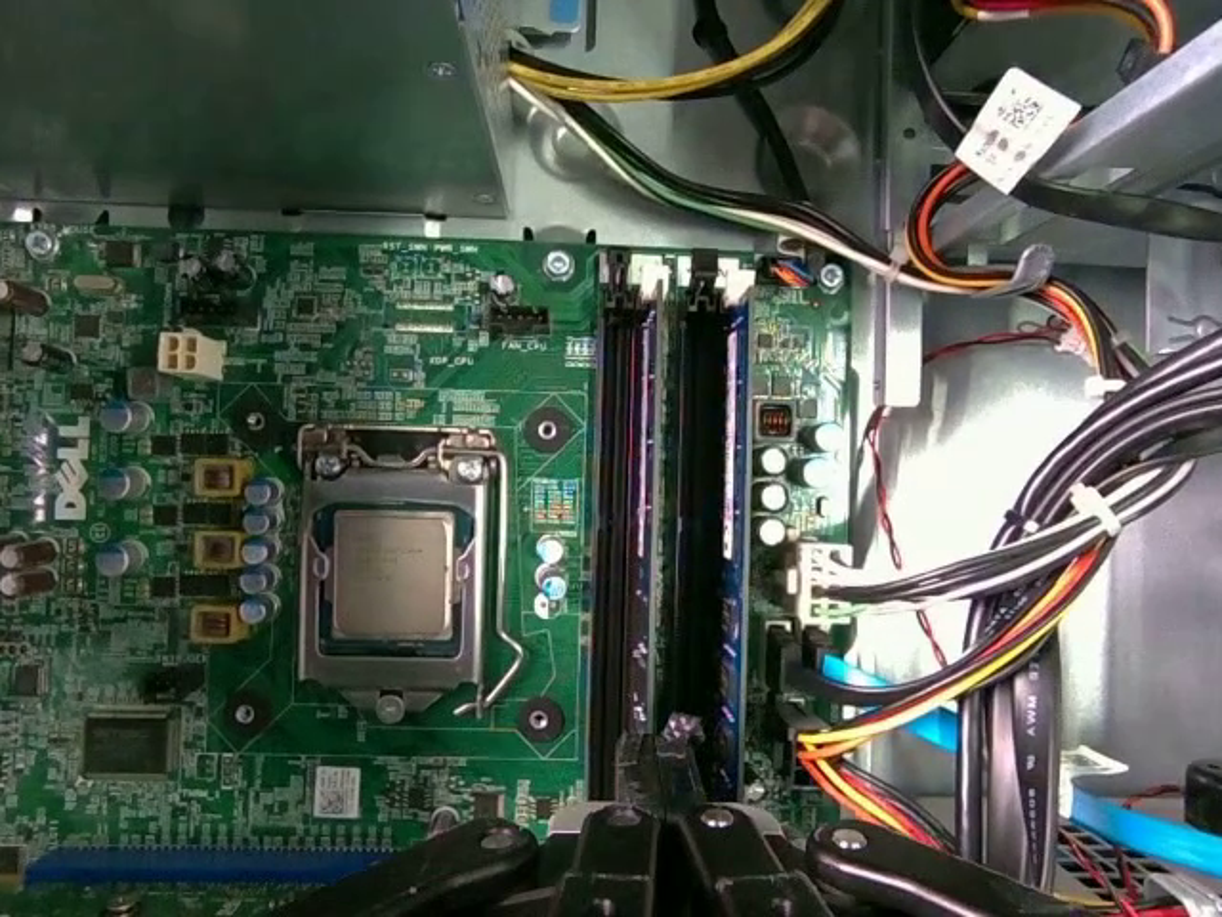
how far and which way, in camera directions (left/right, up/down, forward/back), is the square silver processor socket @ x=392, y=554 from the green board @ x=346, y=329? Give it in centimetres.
Right: 1.4 centimetres, down: 5.8 centimetres and back: 0.6 centimetres
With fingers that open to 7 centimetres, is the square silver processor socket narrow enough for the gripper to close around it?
Yes
